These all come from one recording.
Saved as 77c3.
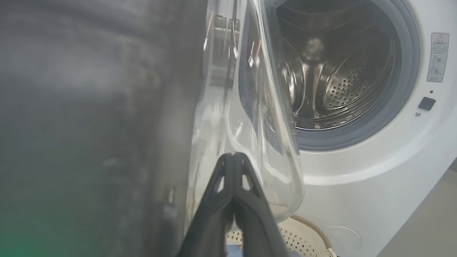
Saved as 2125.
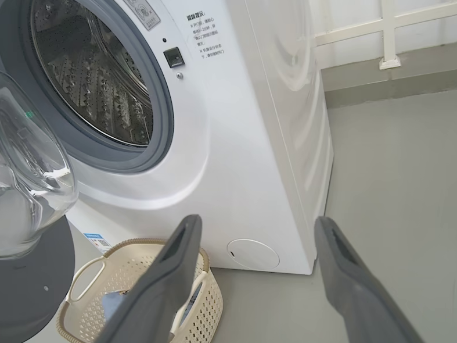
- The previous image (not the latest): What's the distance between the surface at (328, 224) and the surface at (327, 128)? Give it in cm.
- about 23.4 centimetres
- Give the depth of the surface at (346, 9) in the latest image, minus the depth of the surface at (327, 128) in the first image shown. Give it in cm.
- 42.8 centimetres
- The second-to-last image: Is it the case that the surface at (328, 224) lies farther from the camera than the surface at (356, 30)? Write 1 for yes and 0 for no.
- 1
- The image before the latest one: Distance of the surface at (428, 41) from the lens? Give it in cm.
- about 34.5 centimetres
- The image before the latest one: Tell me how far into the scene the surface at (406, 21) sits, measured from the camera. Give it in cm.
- about 34.3 centimetres
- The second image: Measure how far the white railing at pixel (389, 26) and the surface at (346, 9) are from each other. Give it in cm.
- about 14.8 centimetres
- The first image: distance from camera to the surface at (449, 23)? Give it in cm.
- about 32.2 centimetres
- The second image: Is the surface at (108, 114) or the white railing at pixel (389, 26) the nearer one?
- the surface at (108, 114)
